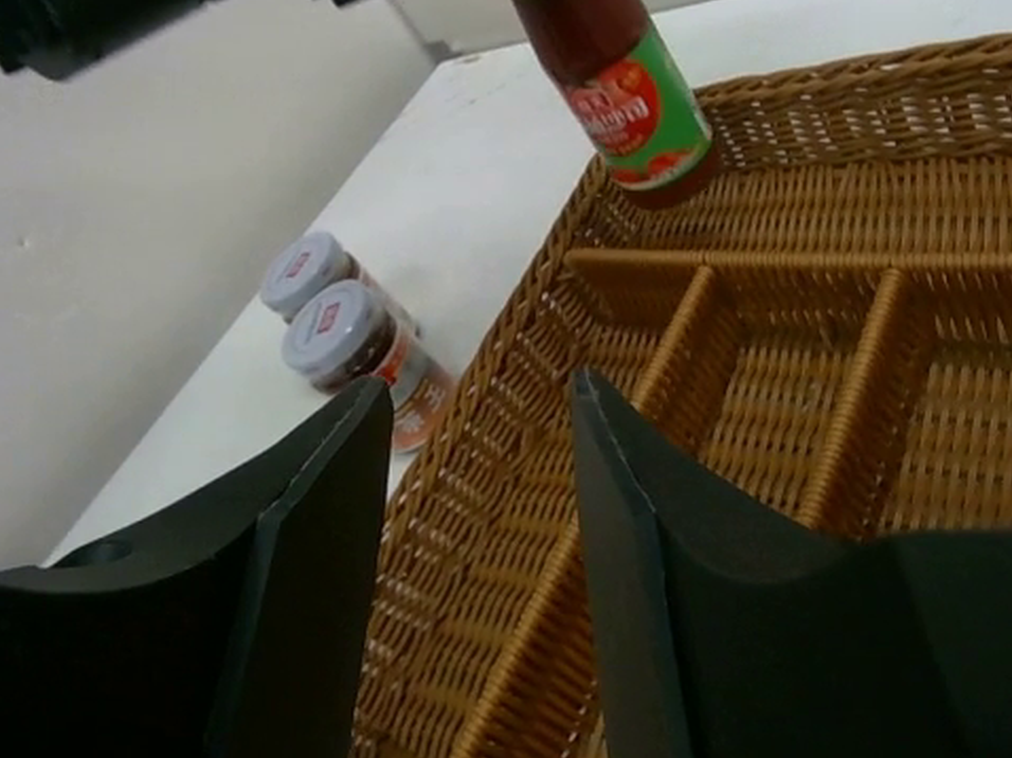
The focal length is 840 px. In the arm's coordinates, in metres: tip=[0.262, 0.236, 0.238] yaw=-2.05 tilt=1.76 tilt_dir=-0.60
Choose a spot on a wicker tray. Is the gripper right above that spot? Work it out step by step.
Wicker tray: at (907, 322)
Going straight down, the gripper lands: below the image
Error right in the image ≈ 0.079 m
Error up in the image ≈ 0.137 m
Image right, in the arm's axes = (cos(yaw), sin(yaw)) = (cos(-2.05), sin(-2.05)) = (-0.461, -0.887)
Image up, in the arm's axes = (-sin(yaw), cos(yaw)) = (0.887, -0.461)
Move = error right * image right + error up * image up = 0.079 * (-0.461, -0.887) + 0.137 * (0.887, -0.461) = (0.085, -0.133) m
Goal = tip + move = (0.262, 0.236) + (0.085, -0.133) = (0.347, 0.103) m
Length of the move = sqrt(0.085^2 + (-0.133)^2) = 0.158 m
Lined up (within 0.02 m)? 0.158 >= 0.02, so no
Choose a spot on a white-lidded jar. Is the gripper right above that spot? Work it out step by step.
White-lidded jar: at (346, 337)
Going straight down, the gripper lands: below the image
Error right in the image ≈ -0.169 m
Error up in the image ≈ 0.229 m
Image right, in the arm's axes = (cos(yaw), sin(yaw)) = (cos(-2.05), sin(-2.05)) = (-0.461, -0.887)
Image up, in the arm's axes = (-sin(yaw), cos(yaw)) = (0.887, -0.461)
Move = error right * image right + error up * image up = -0.169 * (-0.461, -0.887) + 0.229 * (0.887, -0.461) = (0.281, 0.044) m
Goal = tip + move = (0.262, 0.236) + (0.281, 0.044) = (0.543, 0.280) m
Length of the move = sqrt(0.281^2 + 0.044^2) = 0.284 m
Lined up (within 0.02 m)? 0.284 >= 0.02, so no
